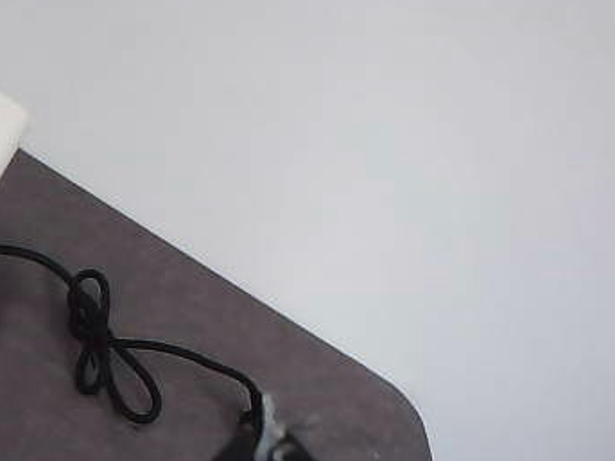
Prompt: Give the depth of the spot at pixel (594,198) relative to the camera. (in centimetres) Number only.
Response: 86.5

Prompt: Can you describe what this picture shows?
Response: A thin black cord, looped into a bundle, lies on a dark grey-brown surface with a rounded corner, next to a plain pale area.

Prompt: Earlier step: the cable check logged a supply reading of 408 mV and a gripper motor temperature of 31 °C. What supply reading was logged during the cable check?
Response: The supply reading logged was 408 mV.

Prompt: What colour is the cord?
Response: Black

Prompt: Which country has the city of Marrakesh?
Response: Morocco

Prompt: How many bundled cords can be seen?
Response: One

